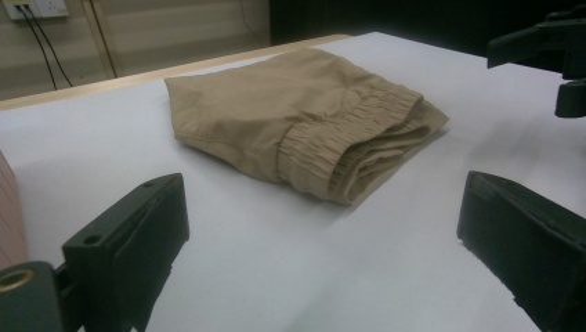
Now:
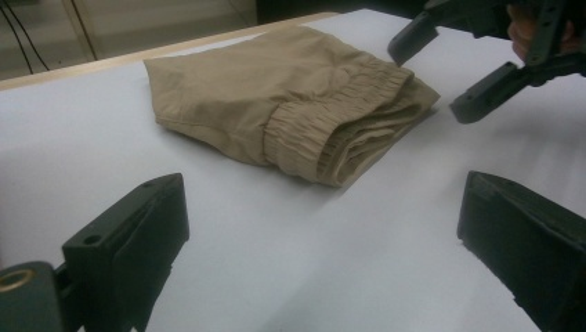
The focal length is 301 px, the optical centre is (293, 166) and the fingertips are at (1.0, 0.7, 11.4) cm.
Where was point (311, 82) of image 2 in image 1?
[323, 103]
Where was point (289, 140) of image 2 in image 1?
[302, 158]
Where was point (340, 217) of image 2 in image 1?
[350, 235]
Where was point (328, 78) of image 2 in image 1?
[340, 99]
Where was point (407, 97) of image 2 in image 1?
[416, 119]
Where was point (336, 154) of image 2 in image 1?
[347, 173]
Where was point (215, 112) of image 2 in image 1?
[231, 130]
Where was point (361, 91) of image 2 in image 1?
[372, 113]
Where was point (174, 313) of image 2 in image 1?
[185, 322]
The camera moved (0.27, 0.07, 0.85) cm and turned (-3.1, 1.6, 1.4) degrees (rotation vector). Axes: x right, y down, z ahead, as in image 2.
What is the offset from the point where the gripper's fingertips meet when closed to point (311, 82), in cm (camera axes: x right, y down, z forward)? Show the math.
Same point in image 1: (323, 103)
Lens distortion: small
With the camera's turn undone = (323, 103) rotated by (3.1, -1.6, -1.4) degrees = (313, 85)
Shift in y = 85 - 82 = 3 px, too small to triangulate
Estimated depth ~ 29.0 cm
Right of the camera = (x - centre x) * depth / focal length = (311 - 293) * 29.0 / 301 = 1.7 cm
Down from the camera = (y - centre y) * depth / focal length = (82 - 166) * 29.0 / 301 = -8.1 cm
From the fingertips = (right, down, depth) - fingertips = (1.7, -8.1, 29.0) - (1.0, 0.7, 11.4) = (0.7, -8.8, 17.6) cm
If I closed now, would that point be between the fingertips? no
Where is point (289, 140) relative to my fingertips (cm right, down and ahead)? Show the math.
Same point in image 1: (302, 158)
Lens distortion: small
With the camera's turn undone = (302, 158) rotated by (3.1, -1.6, -1.4) degrees = (293, 142)
Shift in x = 293 - 289 = 4 px, too small to triangulate
Estimated depth ~ 20.2 cm
Right of the camera = (x - centre x) * depth / focal length = (289 - 293) * 20.2 / 301 = -0.3 cm
Down from the camera = (y - centre y) * depth / focal length = (140 - 166) * 20.2 / 301 = -1.7 cm
From the fingertips = (right, down, depth) - fingertips = (-0.3, -1.7, 20.2) - (1.0, 0.7, 11.4) = (-1.3, -2.4, 8.8) cm
If I closed now, would that point be between the fingertips? no
